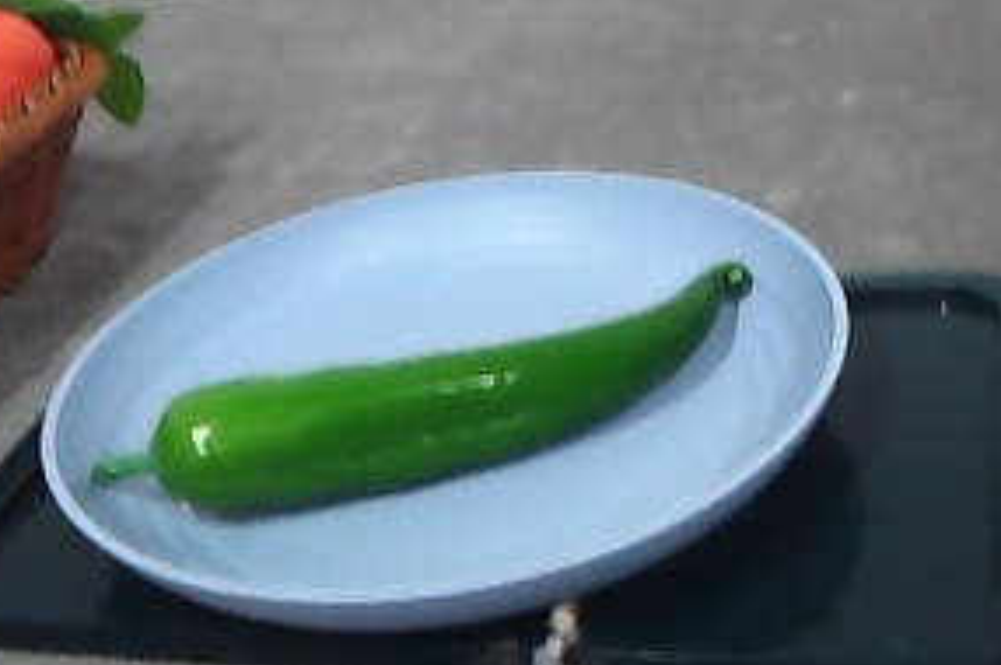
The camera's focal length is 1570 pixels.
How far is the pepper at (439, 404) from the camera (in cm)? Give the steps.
Actual size ≈ 15.0 cm
Opposite edges: (111, 482), (697, 344)
Apparent size = √((697 − 111)² + (482 − 344)²) = 602 px
Depth = focal length × actual size / apparent size = 1570 × 15.0 / 602 = 39.1 cm
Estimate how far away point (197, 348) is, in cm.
43.7
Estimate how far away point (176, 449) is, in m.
0.367
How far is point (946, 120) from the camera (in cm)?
53.6
